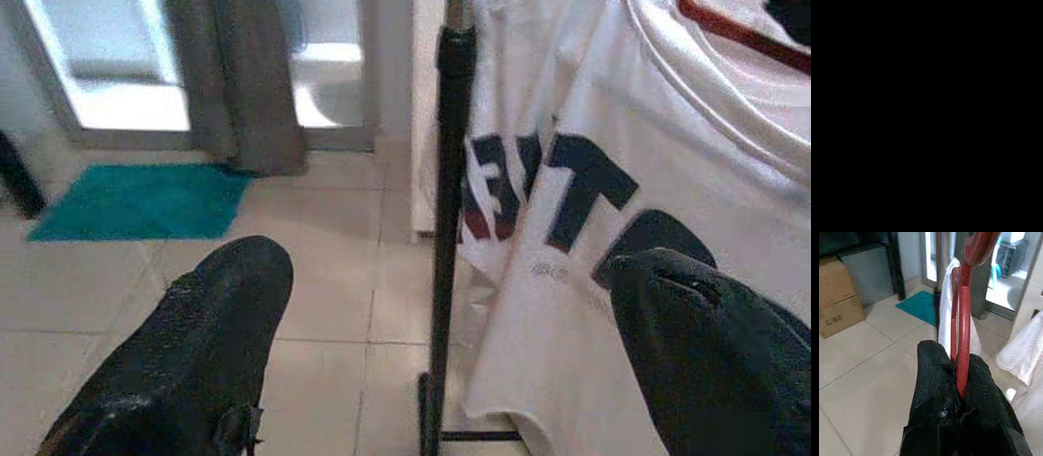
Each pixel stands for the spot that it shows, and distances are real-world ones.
As the crow flies, point (1032, 353) to point (1022, 256) is 962 millimeters.
In this photo, of point (1032, 353) and point (1009, 370), the one closer to the camera is point (1032, 353).
The camera sees point (1022, 256) at a depth of 1083 millimeters.
The estimated distance from point (1009, 370) to point (855, 369) is 918 millimeters.
Between point (855, 369) and point (963, 266), the object deeper in the scene is point (855, 369).
The vector from point (832, 393) to point (845, 434) has a length of 239 millimeters.
Of point (845, 434) and point (832, 393), the one sitting further away is point (832, 393).
